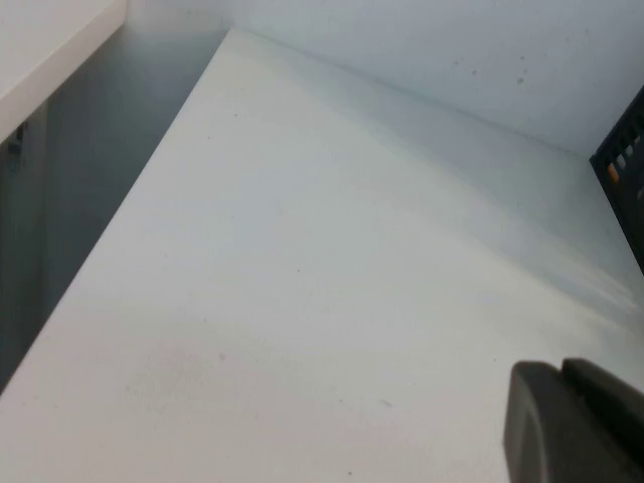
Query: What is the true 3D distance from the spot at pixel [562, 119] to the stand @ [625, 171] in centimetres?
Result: 8.0 centimeters
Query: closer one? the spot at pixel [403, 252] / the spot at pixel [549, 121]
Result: Pretty sure it's the spot at pixel [403, 252].
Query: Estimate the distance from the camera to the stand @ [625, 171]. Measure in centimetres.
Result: The depth is 54.9 centimeters.
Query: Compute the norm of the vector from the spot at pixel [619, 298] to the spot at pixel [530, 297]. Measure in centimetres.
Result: Looks like 8.4 centimeters.
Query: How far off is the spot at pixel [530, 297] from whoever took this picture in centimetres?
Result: The camera is 40.3 centimeters from the spot at pixel [530, 297].
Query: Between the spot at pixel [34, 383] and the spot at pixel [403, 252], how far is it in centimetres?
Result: That's roughly 23.0 centimeters.
